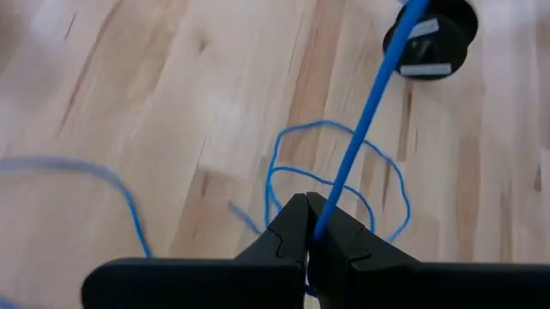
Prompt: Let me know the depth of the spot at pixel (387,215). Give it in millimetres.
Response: 231 mm or so.

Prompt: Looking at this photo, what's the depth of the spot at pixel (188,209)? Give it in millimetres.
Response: That's 186 mm.

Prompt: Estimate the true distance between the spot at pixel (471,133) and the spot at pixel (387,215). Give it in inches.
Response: Around 5.4 in, point to point.

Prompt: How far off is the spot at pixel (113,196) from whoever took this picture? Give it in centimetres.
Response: The spot at pixel (113,196) sits about 17.4 cm away.

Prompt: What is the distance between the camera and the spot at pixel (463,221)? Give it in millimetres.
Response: Maybe 254 mm.

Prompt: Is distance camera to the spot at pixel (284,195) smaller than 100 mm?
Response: Nope.

